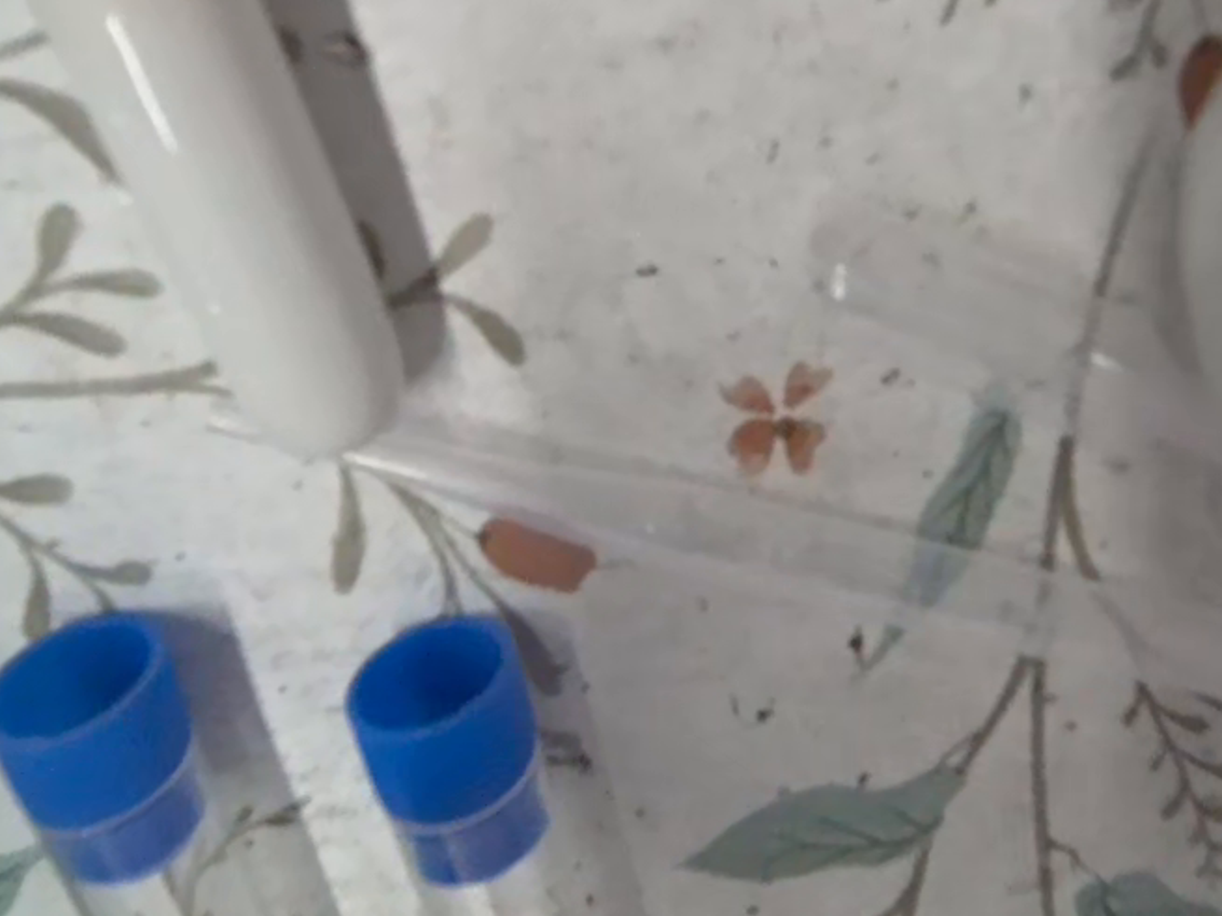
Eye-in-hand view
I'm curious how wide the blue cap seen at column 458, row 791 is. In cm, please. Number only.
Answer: 1.4
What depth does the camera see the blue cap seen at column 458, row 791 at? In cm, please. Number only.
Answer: 10.9
